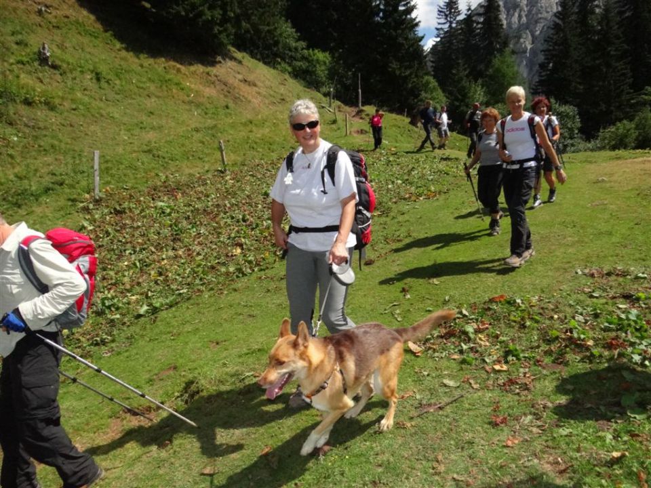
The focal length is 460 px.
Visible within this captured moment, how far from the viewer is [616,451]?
3711mm

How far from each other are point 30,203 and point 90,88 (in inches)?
466

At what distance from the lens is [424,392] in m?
5.18

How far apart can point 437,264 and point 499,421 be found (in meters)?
5.00

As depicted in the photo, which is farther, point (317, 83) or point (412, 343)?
point (317, 83)

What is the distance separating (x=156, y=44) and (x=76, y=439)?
3383cm

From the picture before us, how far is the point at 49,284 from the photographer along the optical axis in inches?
155

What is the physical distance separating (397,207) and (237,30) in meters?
28.5

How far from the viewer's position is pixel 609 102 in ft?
181

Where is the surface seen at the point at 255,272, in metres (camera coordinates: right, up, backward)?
(-1.74, -0.72, -11.48)

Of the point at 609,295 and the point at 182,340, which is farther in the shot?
the point at 182,340

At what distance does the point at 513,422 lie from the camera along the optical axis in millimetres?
4406

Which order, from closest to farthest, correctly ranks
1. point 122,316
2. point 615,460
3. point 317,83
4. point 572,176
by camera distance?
point 615,460 → point 122,316 → point 572,176 → point 317,83

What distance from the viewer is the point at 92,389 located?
520cm

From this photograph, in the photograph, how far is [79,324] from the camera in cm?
431

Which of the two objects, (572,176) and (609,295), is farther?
(572,176)

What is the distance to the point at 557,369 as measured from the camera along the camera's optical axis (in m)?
5.12

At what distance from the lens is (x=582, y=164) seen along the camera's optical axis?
1744 centimetres

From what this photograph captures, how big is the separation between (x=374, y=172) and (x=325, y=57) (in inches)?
1439

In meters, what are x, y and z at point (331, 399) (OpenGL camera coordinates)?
(0.05, -1.45, -4.26)

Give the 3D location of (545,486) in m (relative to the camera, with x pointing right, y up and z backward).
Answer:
(1.71, -1.89, -3.56)

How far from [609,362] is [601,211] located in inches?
264

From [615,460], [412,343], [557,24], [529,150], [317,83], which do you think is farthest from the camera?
[557,24]
